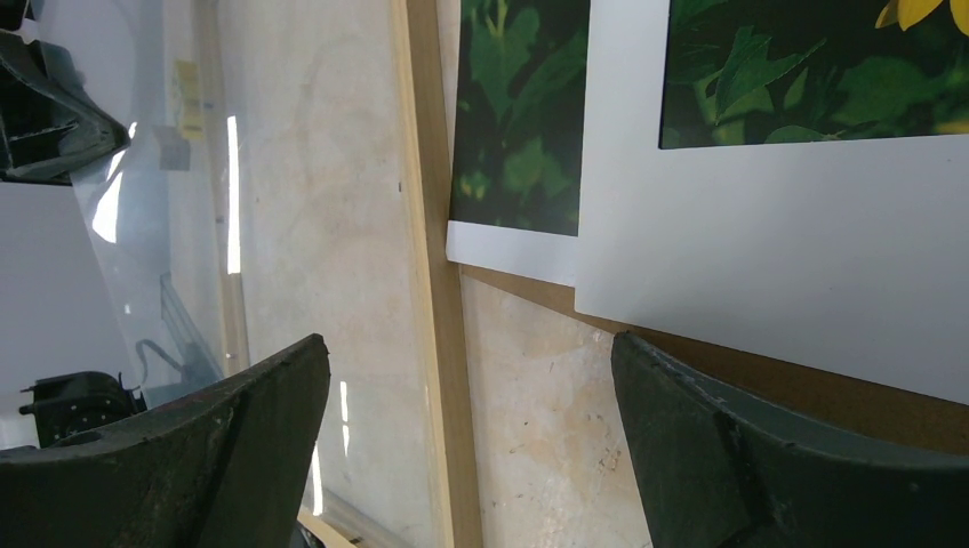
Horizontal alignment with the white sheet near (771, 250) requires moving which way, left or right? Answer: It's right for the white sheet near (771, 250).
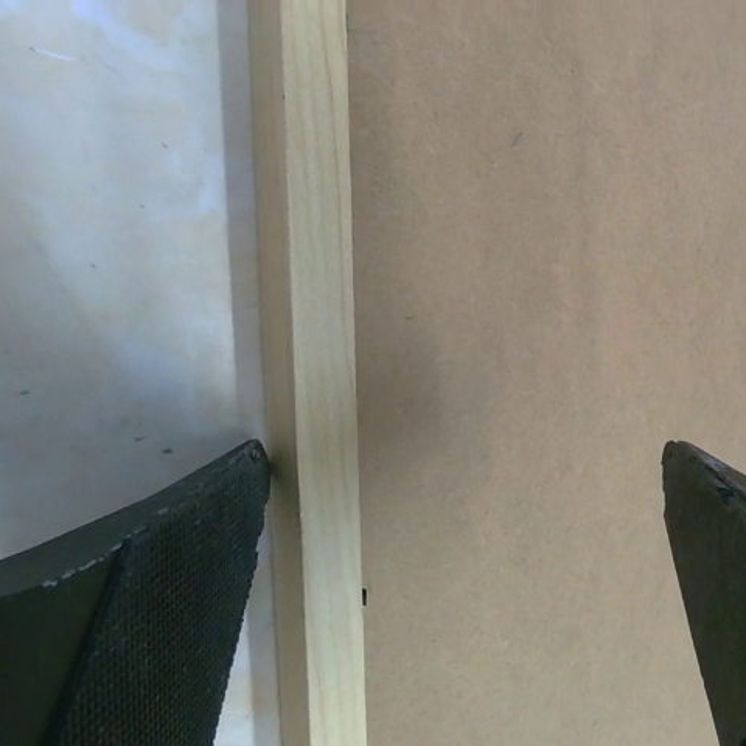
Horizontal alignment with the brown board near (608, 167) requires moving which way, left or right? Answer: It's right for the brown board near (608, 167).
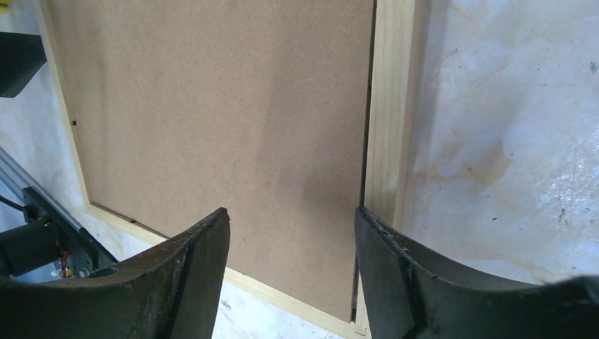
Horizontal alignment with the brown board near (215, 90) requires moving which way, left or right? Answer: It's left for the brown board near (215, 90).
